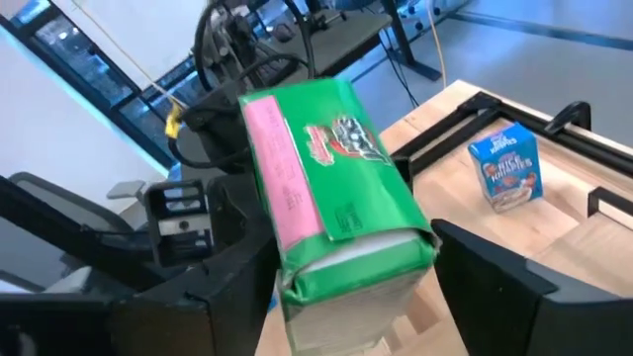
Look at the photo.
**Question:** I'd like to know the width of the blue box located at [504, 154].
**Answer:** around 8.2 centimetres

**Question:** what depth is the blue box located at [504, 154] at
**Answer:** around 43.1 centimetres

